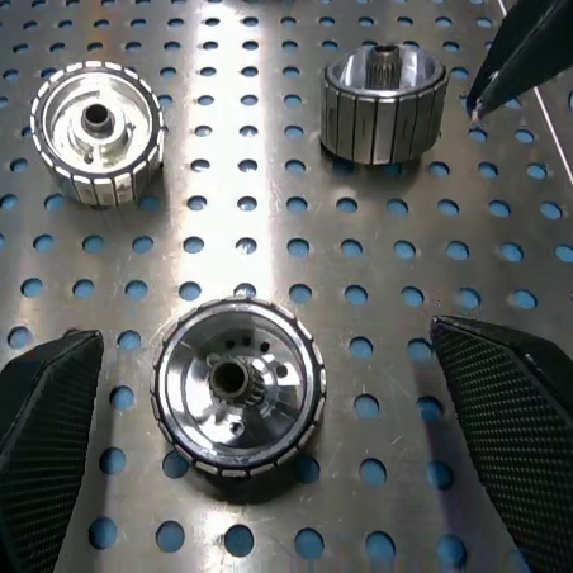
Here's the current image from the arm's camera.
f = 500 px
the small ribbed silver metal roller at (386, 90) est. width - 34 millimetres
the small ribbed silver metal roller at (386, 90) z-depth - 142 millimetres
